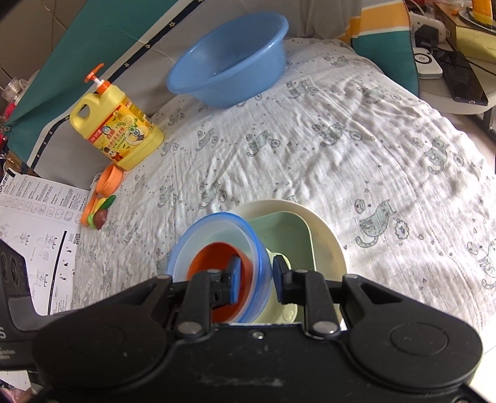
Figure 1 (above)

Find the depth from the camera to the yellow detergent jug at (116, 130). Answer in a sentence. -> The camera depth at the yellow detergent jug at (116, 130) is 0.436 meters.
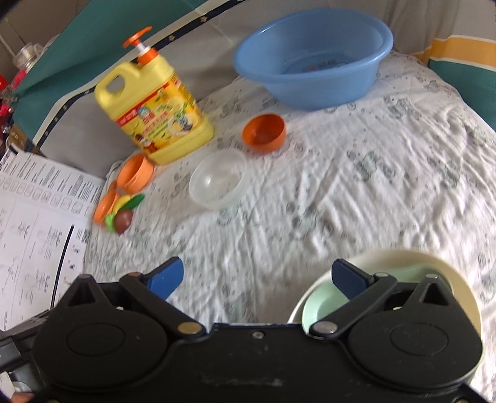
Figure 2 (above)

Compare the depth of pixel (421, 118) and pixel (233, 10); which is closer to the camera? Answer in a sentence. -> From the camera's viewpoint, the closer of pixel (421, 118) and pixel (233, 10) is pixel (421, 118).
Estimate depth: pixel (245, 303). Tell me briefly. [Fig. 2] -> The camera is separated from pixel (245, 303) by 0.238 meters.
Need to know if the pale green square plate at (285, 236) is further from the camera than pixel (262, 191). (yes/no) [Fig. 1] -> no
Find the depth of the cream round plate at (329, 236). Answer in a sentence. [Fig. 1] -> Looking through the camera, the cream round plate at (329, 236) is about 0.196 meters away.
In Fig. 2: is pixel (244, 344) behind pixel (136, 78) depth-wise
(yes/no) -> no
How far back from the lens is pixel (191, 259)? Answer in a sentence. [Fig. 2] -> From where the picture was taken, pixel (191, 259) is about 0.302 meters away.
